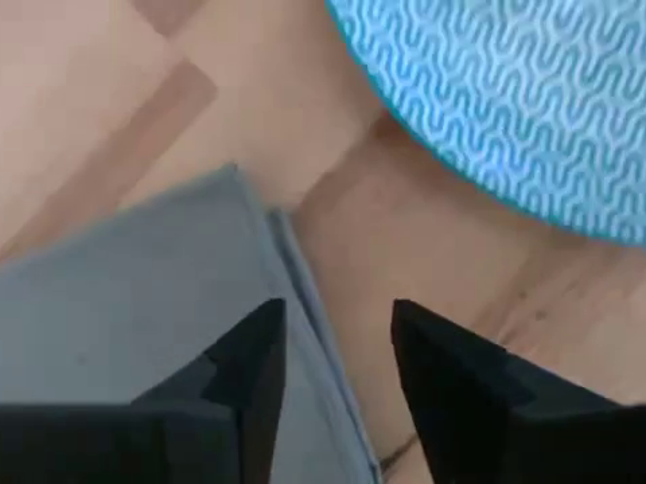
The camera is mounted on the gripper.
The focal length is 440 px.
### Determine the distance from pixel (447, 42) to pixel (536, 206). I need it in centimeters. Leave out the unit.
5.3

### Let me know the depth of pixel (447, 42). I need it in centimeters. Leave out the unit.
12.5

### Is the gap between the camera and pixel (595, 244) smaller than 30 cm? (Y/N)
Y

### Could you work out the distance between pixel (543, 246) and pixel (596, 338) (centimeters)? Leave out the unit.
3.4

